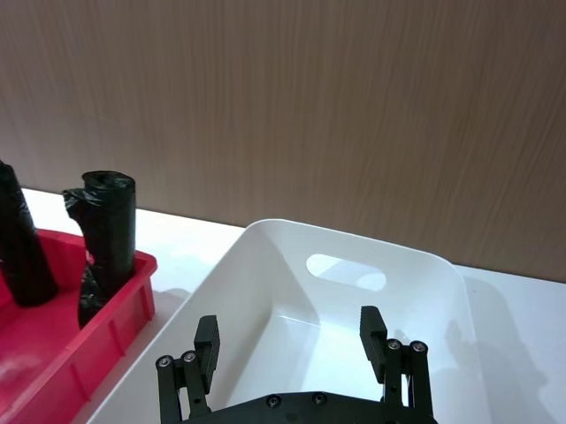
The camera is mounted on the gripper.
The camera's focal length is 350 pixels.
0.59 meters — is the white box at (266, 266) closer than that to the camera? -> Yes.
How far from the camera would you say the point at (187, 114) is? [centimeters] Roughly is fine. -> 47 centimeters.
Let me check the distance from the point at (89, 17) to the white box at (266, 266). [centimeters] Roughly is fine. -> 38 centimeters.
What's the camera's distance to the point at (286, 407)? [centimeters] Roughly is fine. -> 11 centimeters.
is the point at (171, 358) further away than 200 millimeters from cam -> No.
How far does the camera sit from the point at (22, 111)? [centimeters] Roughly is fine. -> 53 centimeters.
